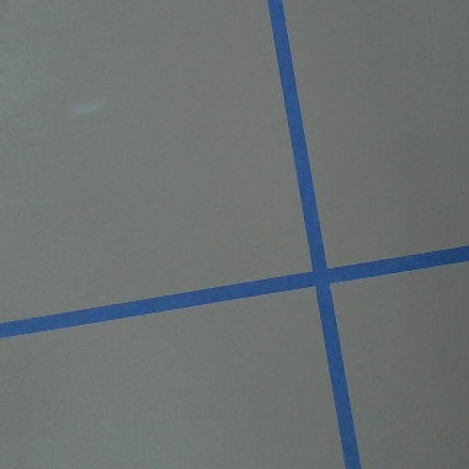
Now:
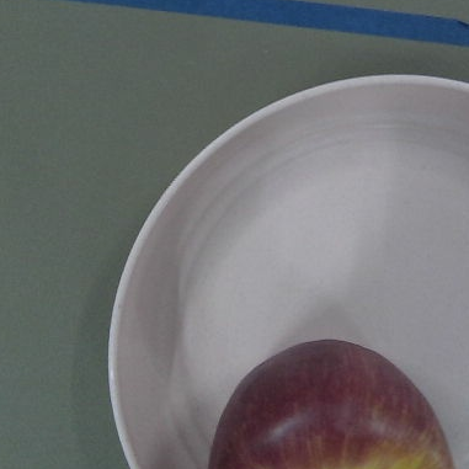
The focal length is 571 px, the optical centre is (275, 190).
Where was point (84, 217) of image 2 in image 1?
out of view
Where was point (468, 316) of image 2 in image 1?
out of view
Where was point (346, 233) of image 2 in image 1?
out of view
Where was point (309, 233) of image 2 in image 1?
out of view
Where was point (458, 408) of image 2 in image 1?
out of view
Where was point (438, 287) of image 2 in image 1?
out of view
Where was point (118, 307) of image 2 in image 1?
out of view
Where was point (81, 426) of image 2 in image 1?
out of view
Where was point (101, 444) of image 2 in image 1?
out of view
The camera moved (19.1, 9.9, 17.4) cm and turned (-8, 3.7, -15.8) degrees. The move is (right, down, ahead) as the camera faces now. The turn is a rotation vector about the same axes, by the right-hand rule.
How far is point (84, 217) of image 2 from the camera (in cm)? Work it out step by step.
In image 1: out of view, so can't triangulate
Depth ≈ 22.6 cm
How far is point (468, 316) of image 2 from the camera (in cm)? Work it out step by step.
In image 1: out of view, so can't triangulate
Depth ≈ 22.0 cm
